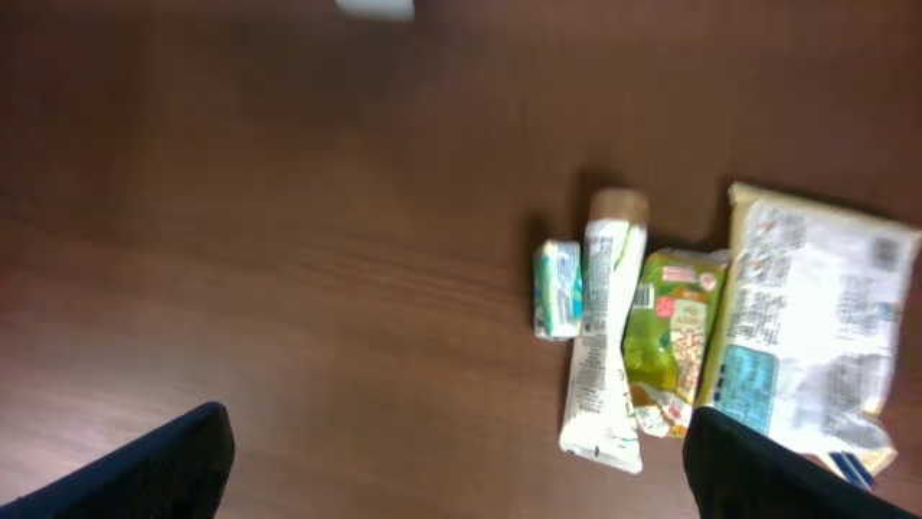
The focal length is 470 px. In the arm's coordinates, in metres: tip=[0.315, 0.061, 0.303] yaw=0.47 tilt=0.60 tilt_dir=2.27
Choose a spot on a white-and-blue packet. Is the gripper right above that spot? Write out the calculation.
White-and-blue packet: at (807, 325)
Going straight down, the gripper lands at: (514, 352)
Offset right in the image ≈ 0.211 m
Offset up in the image ≈ 0.023 m
Image right, in the arm's axes = (cos(yaw), sin(yaw)) = (cos(0.47), sin(0.47)) = (0.892, 0.453)
Image up, in the arm's axes = (-sin(yaw), cos(yaw)) = (-0.453, 0.892)
Move = offset right · image right + offset up · image up = 0.211 · (0.892, 0.453) + 0.023 · (-0.453, 0.892) = (0.178, 0.116) m
Goal = tip + move = (0.315, 0.061) + (0.178, 0.116) = (0.493, 0.177) m
Distance to move = √(0.178² + 0.116²) = 0.212 m
Lined up (within 0.02 m)? 0.212 ≥ 0.02, so no
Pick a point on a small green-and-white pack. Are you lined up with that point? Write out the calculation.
Small green-and-white pack: at (558, 290)
Going straight down, the gripper lands at: (514, 352)
Offset right in the image ≈ 0.037 m
Offset up in the image ≈ 0.050 m
Image right, in the arm's axes = (cos(yaw), sin(yaw)) = (cos(0.47), sin(0.47)) = (0.892, 0.453)
Image up, in the arm's axes = (-sin(yaw), cos(yaw)) = (-0.453, 0.892)
Move = offset right · image right + offset up · image up = 0.037 · (0.892, 0.453) + 0.050 · (-0.453, 0.892) = (0.010, 0.061) m
Goal = tip + move = (0.315, 0.061) + (0.010, 0.061) = (0.325, 0.122) m
Distance to move = √(0.010² + 0.061²) = 0.062 m
Lined up (within 0.02 m)? 0.062 ≥ 0.02, so no
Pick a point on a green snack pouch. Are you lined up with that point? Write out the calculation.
Green snack pouch: at (676, 325)
Going straight down, the gripper lands at: (514, 352)
Offset right in the image ≈ 0.123 m
Offset up in the image ≈ 0.023 m
Image right, in the arm's axes = (cos(yaw), sin(yaw)) = (cos(0.47), sin(0.47)) = (0.892, 0.453)
Image up, in the arm's axes = (-sin(yaw), cos(yaw)) = (-0.453, 0.892)
Move = offset right · image right + offset up · image up = 0.123 · (0.892, 0.453) + 0.023 · (-0.453, 0.892) = (0.099, 0.076) m
Goal = tip + move = (0.315, 0.061) + (0.099, 0.076) = (0.414, 0.137) m
Distance to move = √(0.099² + 0.076²) = 0.125 m
Lined up (within 0.02 m)? 0.125 ≥ 0.02, so no
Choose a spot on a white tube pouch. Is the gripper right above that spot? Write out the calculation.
White tube pouch: at (608, 346)
Going straight down, the gripper lands at: (514, 352)
Offset right in the image ≈ 0.073 m
Offset up in the image ≈ 0.007 m
Image right, in the arm's axes = (cos(yaw), sin(yaw)) = (cos(0.47), sin(0.47)) = (0.892, 0.453)
Image up, in the arm's axes = (-sin(yaw), cos(yaw)) = (-0.453, 0.892)
Move = offset right · image right + offset up · image up = 0.073 · (0.892, 0.453) + 0.007 · (-0.453, 0.892) = (0.062, 0.039) m
Goal = tip + move = (0.315, 0.061) + (0.062, 0.039) = (0.377, 0.100) m
Distance to move = √(0.062² + 0.039²) = 0.073 m
Lined up (within 0.02 m)? 0.073 ≥ 0.02, so no
